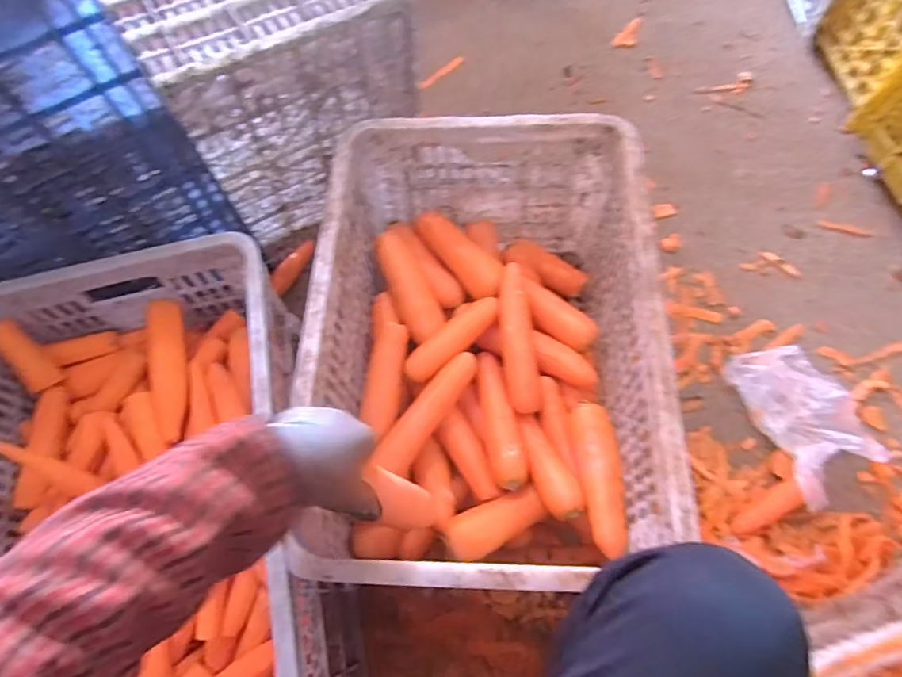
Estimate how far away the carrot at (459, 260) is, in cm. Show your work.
Endpoints: (427, 212), (497, 294)
Real size ≈ 15.2 cm
Size in the image = √((497 − 427)² + (294 − 212)²) = 108 px
Focal length ≈ 540 px
Distance from the camera = focal length × real size / size in the image = 540 × 15.2 / 108 = 76.0 cm
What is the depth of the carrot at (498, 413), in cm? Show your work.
Endpoints: (483, 352), (515, 489)
Real size ≈ 17.4 cm
Size in the image = √((515 − 483)² + (489 − 352)²) = 141 px
Distance from the camera = focal length × real size / size in the image = 540 × 17.4 / 141 = 66.6 cm
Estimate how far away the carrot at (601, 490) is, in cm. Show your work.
Endpoints: (584, 403), (618, 557)
Real size ≈ 18.0 cm
Size in the image = √((618 − 584)² + (557 − 403)²) = 158 px
Distance from the camera = focal length × real size / size in the image = 540 × 18.0 / 158 = 61.5 cm
